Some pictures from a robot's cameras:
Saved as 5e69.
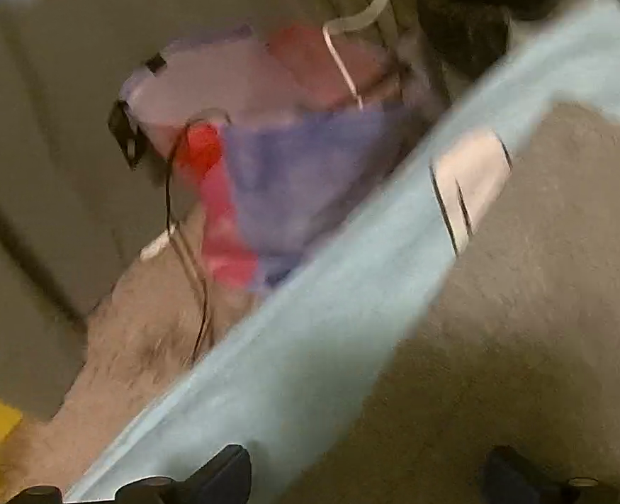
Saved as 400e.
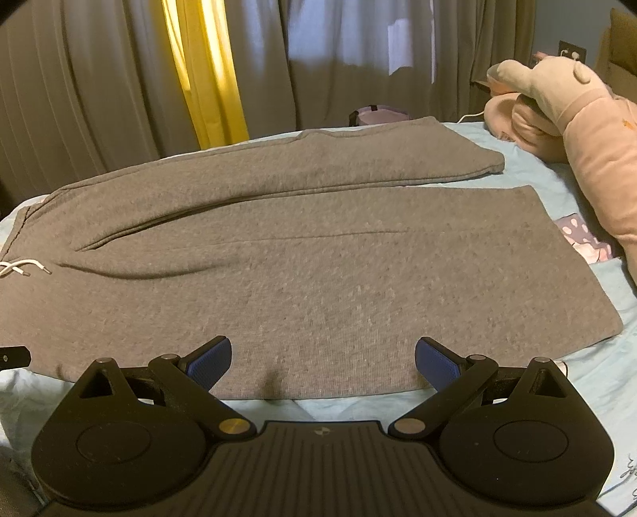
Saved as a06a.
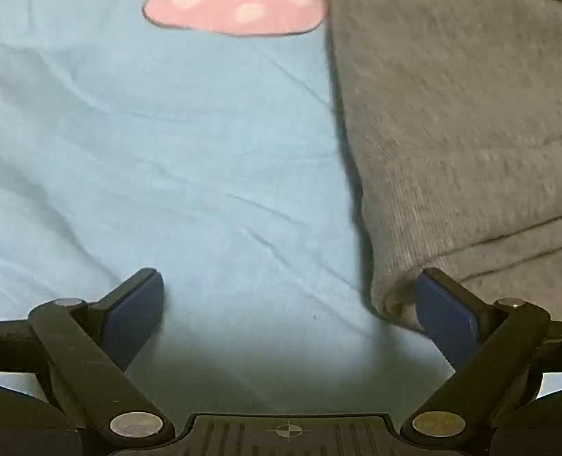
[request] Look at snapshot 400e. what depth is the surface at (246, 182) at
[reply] 353 millimetres
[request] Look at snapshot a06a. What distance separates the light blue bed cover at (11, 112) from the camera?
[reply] 211 millimetres
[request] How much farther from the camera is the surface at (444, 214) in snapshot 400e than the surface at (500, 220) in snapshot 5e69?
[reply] 131 millimetres
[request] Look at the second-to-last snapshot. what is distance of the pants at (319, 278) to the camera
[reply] 273 millimetres
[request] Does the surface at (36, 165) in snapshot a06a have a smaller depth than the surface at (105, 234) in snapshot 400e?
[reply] Yes
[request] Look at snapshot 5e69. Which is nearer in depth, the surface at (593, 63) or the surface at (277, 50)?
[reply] The surface at (593, 63)
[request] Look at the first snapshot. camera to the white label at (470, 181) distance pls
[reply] 213 millimetres
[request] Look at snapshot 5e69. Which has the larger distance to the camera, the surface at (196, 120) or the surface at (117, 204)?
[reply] The surface at (117, 204)
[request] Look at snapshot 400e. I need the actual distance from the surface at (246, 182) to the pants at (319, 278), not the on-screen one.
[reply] 168 millimetres
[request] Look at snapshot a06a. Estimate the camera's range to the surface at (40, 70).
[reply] 229 millimetres
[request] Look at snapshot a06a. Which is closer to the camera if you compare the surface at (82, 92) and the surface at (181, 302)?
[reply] The surface at (181, 302)
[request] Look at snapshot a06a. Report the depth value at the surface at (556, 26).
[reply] 213 millimetres
